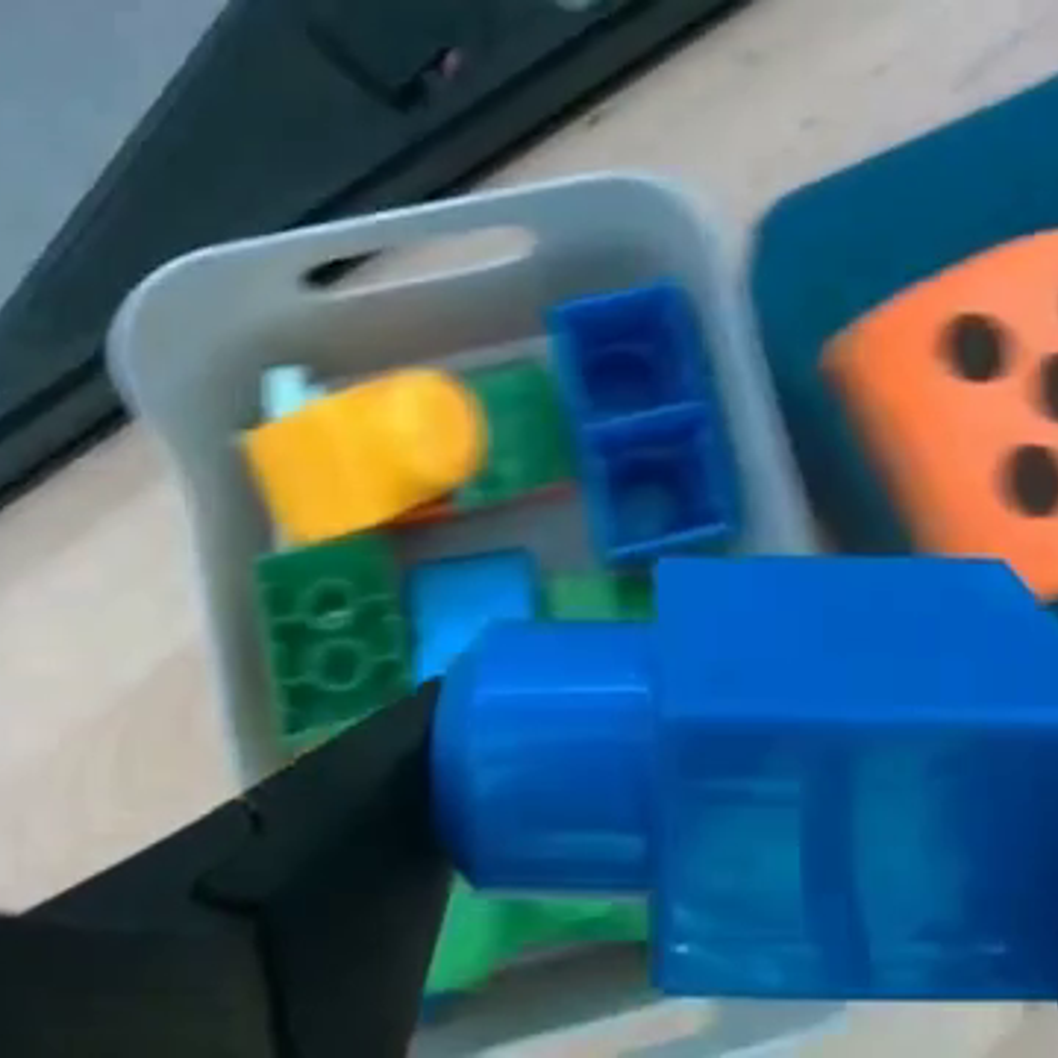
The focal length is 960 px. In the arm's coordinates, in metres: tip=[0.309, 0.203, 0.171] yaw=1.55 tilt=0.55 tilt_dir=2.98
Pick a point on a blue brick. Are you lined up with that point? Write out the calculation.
Blue brick: pixel (789, 780)
Going straight down, the gripper lands at: (706, 705)
Gap right in the image ≈ 0.001 m
Gap up in the image ≈ -0.007 m
Image right, in the arm's axes = (cos(yaw), sin(yaw)) = (cos(1.55), sin(1.55)) = (0.021, 1.000)
Image up, in the arm's axes = (-sin(yaw), cos(yaw)) = (-1.000, 0.021)
Move = gap right * image right + gap up * image up = 0.001 * (0.021, 1.000) + (-0.007) * (-1.000, 0.021) = (0.007, 0.001) m
New position = tip + move = (0.309, 0.203) + (0.007, 0.001) = (0.316, 0.204) m
Length of the move = sqrt(0.007^2 + 0.001^2) = 0.007 m
Lined up (within 0.02 m)? 0.007 < 0.02, so yes
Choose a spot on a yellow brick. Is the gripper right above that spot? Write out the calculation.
Yellow brick: pixel (362, 445)
Going straight down, the gripper lands at: (706, 705)
Gap right in the image ≈ -0.061 m
Gap up in the image ≈ 0.061 m
Image right, in the arm's axes = (cos(yaw), sin(yaw)) = (cos(1.55), sin(1.55)) = (0.021, 1.000)
Image up, in the arm's axes = (-sin(yaw), cos(yaw)) = (-1.000, 0.021)
Move = gap right * image right + gap up * image up = -0.061 * (0.021, 1.000) + 0.061 * (-1.000, 0.021) = (-0.062, -0.060) m
New position = tip + move = (0.309, 0.203) + (-0.062, -0.060) = (0.247, 0.143) m
Length of the move = sqrt((-0.062)^2 + (-0.060)^2) = 0.086 m
Lined up (within 0.02 m)? 0.086 >= 0.02, so no
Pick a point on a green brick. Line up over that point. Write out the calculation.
Green brick: pixel (333, 612)
Going straight down, the gripper lands at: (706, 705)
Gap right in the image ≈ -0.071 m
Gap up in the image ≈ 0.026 m
Image right, in the arm's axes = (cos(yaw), sin(yaw)) = (cos(1.55), sin(1.55)) = (0.021, 1.000)
Image up, in the arm's axes = (-sin(yaw), cos(yaw)) = (-1.000, 0.021)
Move = gap right * image right + gap up * image up = -0.071 * (0.021, 1.000) + 0.026 * (-1.000, 0.021) = (-0.027, -0.070) m
New position = tip + move = (0.309, 0.203) + (-0.027, -0.070) = (0.282, 0.133) m
Length of the move = sqrt((-0.027)^2 + (-0.070)^2) = 0.075 m
Lined up before moving (within 0.02 m)? 0.075 >= 0.02, so no
